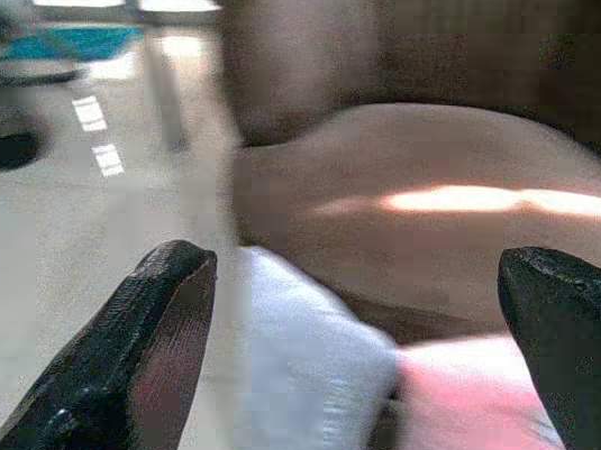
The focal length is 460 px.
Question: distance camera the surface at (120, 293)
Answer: ~0.075 m

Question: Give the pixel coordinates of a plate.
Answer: The camera can't see the plate from here.

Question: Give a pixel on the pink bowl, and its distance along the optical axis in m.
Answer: This photo doesn't show any pink bowl.

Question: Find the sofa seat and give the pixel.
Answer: (458, 219)

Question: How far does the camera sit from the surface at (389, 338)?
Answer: ~0.595 m

